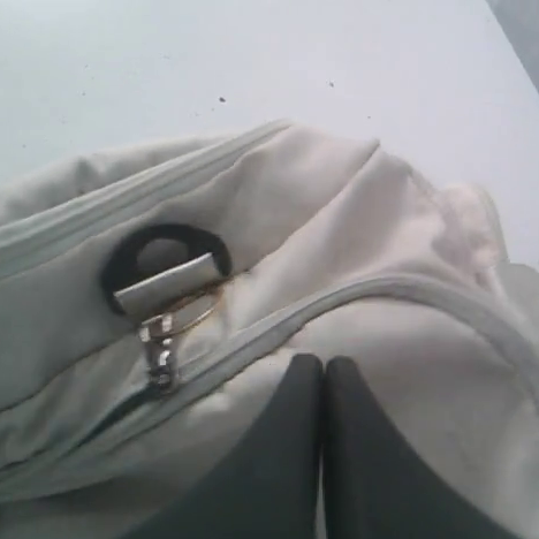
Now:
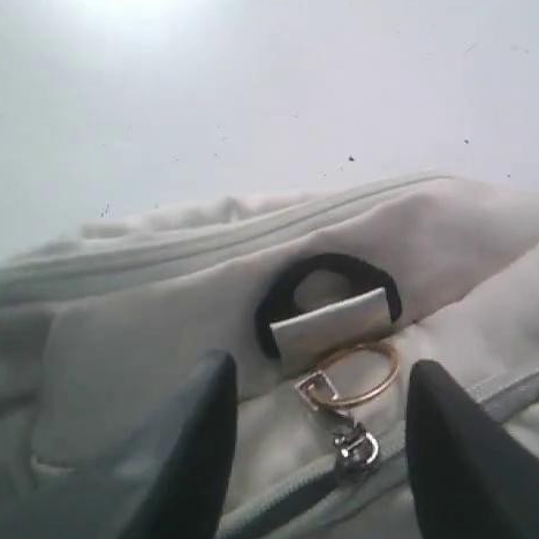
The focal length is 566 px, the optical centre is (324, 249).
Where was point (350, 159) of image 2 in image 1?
[221, 100]
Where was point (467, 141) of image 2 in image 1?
[331, 83]
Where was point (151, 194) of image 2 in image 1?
[19, 133]
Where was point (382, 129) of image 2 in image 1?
[253, 74]
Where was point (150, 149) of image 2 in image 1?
[16, 88]
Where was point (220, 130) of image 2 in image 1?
[90, 71]
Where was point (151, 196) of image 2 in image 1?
[19, 135]
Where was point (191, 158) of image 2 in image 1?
[60, 98]
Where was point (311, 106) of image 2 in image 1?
[183, 50]
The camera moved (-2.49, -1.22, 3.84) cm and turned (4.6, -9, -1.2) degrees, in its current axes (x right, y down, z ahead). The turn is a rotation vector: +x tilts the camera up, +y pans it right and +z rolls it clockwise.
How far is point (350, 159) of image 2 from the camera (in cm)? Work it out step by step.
Same point in image 1: (221, 100)
Lens distortion: small
Without the rotation = (221, 100) rotated by (-4.6, 9, 1.2) degrees = (315, 149)
Parallax in x = 315 - 350 = -35 px
Pixels from centre = 315 - 324 = -9 px
Depth = (focal length × move right - pixels from centre × move ahead) / parallax = (566 × (-2.49) - (-9) × 3.84) / (-35) = (-1409.34 - (-34.56)) / (-35) = -1374.78 / (-35) = 39.3 cm
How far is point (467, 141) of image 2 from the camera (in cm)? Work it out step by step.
Same point in image 1: (331, 83)
Lens distortion: small
Without the rotation = (331, 83) rotated by (-4.6, 9, 1.2) degrees = (423, 130)
Parallax in x = 423 - 467 = -44 px
Pixels from centre = 423 - 324 = 99 px
Depth = (focal length × move right - pixels from centre × move ahead) / parallax = (566 × (-2.49) - 99 × 3.84) / (-44) = (-1409.34 - 380.16) / (-44) = -1789.5 / (-44) = 40.7 cm
